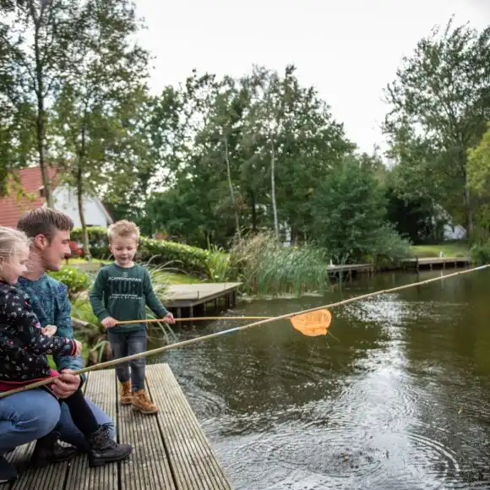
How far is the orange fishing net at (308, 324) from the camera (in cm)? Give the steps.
Endpoints: (291, 324), (331, 315)
True span ~ 22.6 cm
Apparent span = sqrt((331 - 291)**2 + (324 - 315)**2) = 41 px
Focal length ~ 520 px
Distance = focal length * true span / apparent span = 520 * 22.6 / 41 = 286.6 cm
